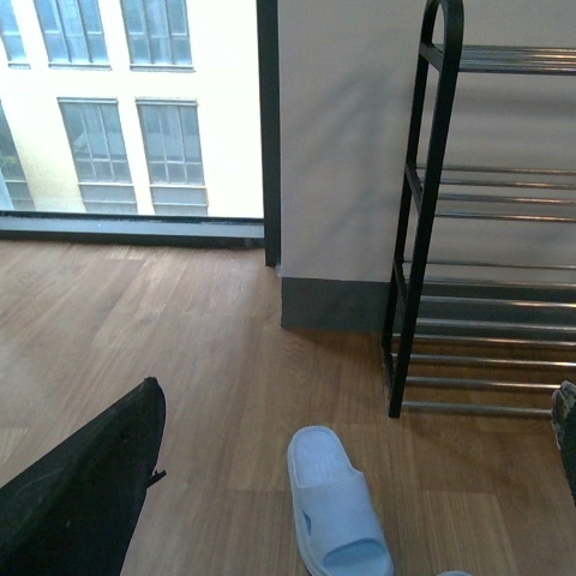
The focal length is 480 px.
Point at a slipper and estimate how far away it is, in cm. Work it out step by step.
Position in the image: (340, 534)
Opposite edges: (295, 518), (369, 495)
Size in the image = sqrt((369 - 295)^2 + (518 - 495)^2) = 77 px
Physical size ≈ 9.3 cm
Depth = focal length * physical size / size in the image = 480 * 9.3 / 77 = 58.0 cm
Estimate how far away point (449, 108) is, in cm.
45.5
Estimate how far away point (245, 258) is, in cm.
119.9
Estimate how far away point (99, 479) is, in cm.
7.3
